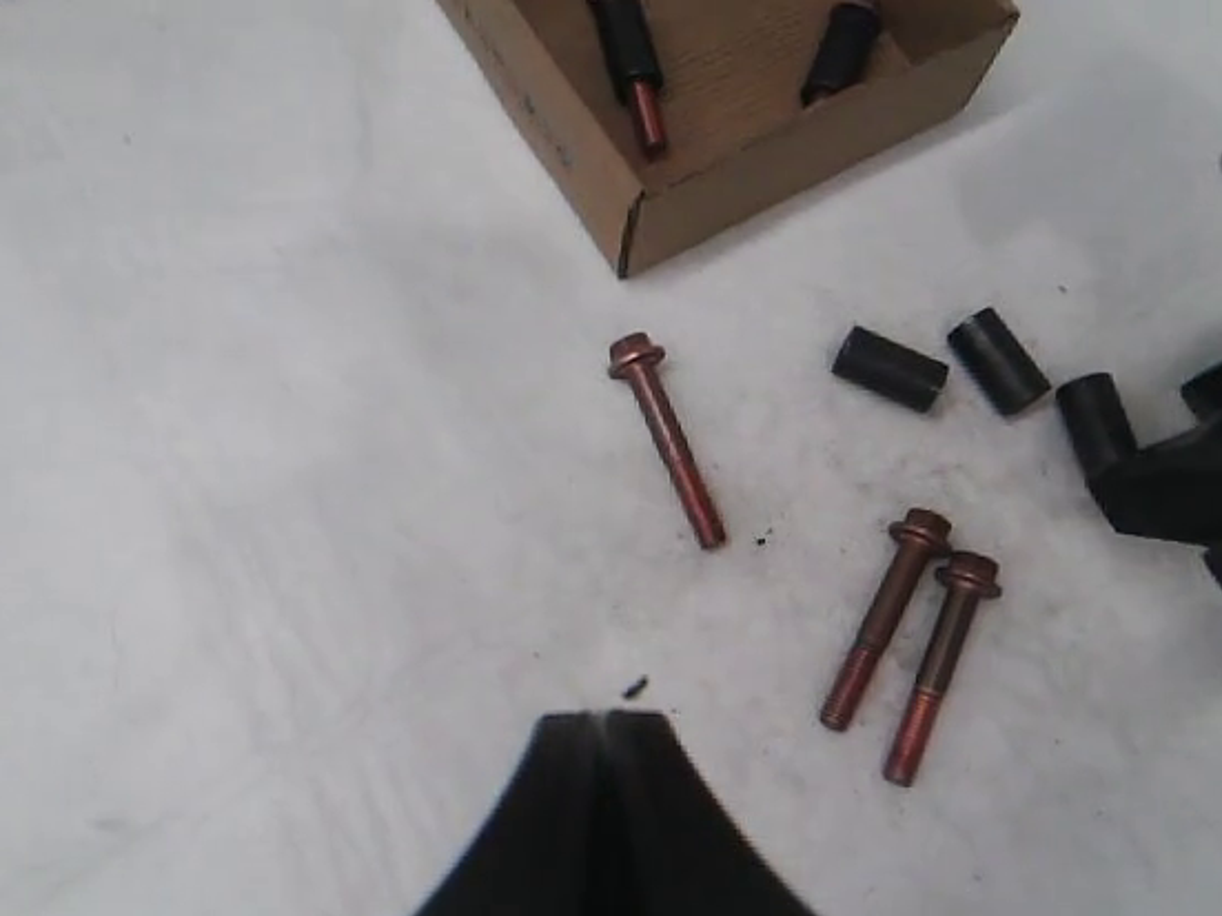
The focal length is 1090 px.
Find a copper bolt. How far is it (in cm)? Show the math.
Position in the image: (919, 537)
Edges: (821, 710), (935, 512)
Size in pixels = √((935 - 821)² + (710 - 512)²) = 228 px
Physical size ≈ 7.1 cm
Distance from the camera = focal length · physical size / size in pixels = 1090 · 7.1 / 228 = 33.9 cm
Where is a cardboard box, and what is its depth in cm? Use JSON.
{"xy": [748, 149], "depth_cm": 33.7}
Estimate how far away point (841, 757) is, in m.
0.329
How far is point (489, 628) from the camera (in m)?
0.333
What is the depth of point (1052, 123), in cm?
41.4
